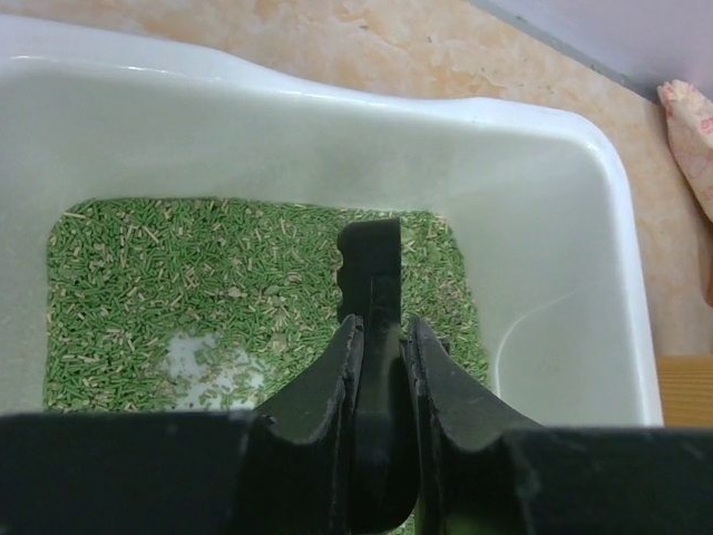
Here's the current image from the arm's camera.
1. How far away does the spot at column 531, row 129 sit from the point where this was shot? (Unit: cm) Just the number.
23.3
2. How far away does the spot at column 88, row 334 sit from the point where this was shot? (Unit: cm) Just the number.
25.9
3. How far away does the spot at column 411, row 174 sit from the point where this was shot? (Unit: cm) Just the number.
27.1
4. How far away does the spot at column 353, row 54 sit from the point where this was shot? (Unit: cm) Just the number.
36.9
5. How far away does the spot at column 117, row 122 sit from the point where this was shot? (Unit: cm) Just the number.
18.8
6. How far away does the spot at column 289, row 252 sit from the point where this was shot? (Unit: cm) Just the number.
30.9
